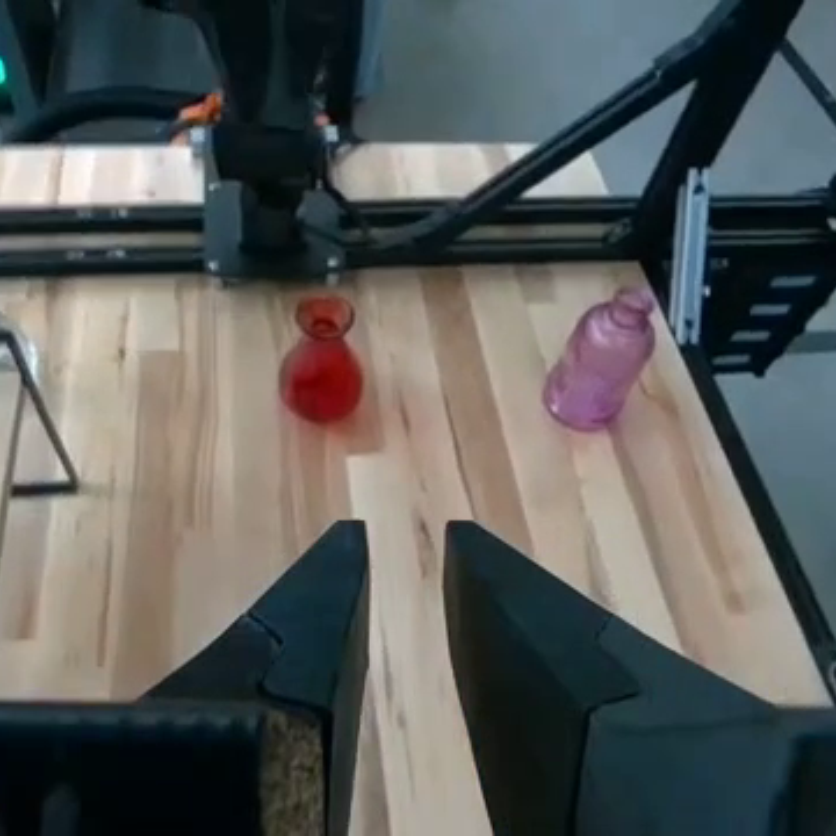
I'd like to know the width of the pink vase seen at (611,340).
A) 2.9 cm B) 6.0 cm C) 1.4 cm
B
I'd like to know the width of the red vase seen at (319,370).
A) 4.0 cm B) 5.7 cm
B
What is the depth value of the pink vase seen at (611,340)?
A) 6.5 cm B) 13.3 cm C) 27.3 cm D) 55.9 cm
D
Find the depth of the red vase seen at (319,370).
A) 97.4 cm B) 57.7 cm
B
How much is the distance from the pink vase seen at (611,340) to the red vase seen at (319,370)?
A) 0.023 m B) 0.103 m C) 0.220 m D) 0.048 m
C
